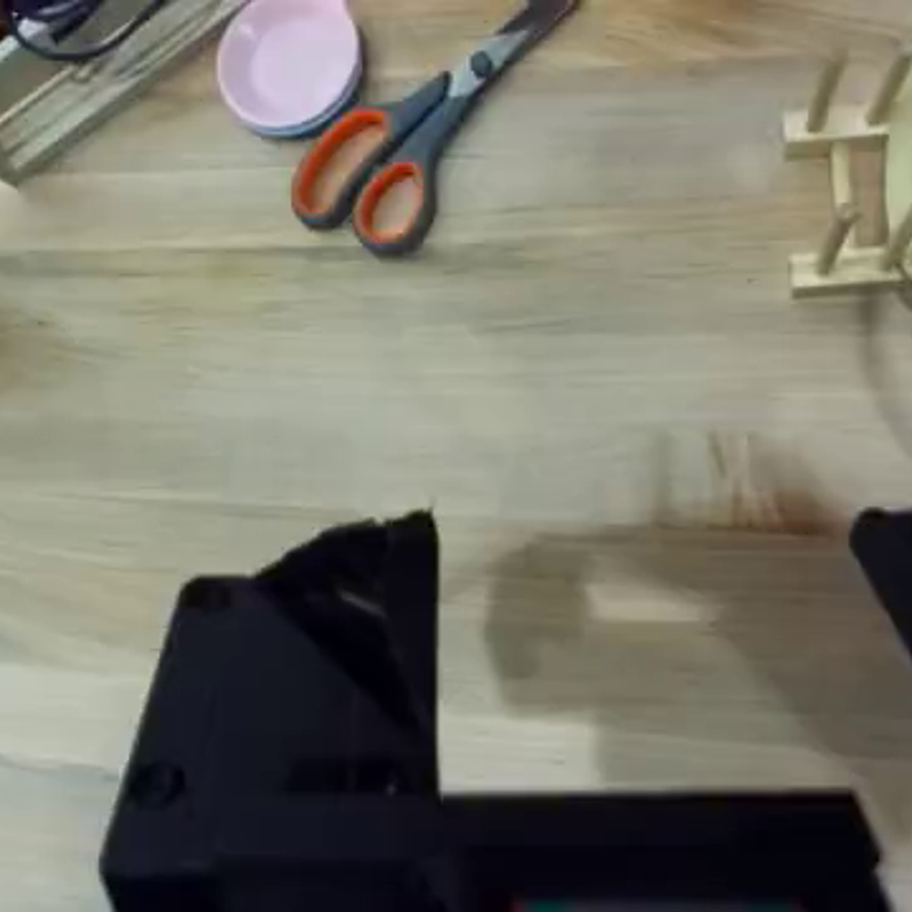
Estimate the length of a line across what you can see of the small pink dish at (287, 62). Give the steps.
Actual span: about 8.0 cm
Edges: (216, 69), (361, 69)
Apparent span = 361 - 216 = 145 px
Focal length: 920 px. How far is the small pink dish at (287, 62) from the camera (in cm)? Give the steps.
Depth = focal length * actual span / apparent span = 920 * 8.0 / 145 = 50.8 cm
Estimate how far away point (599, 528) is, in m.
0.43
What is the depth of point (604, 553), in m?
0.42
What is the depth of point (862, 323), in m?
0.41
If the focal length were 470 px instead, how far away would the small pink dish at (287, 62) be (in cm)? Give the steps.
Depth = focal length * actual span / apparent span = 470 * 8.0 / 145 = 25.9 cm
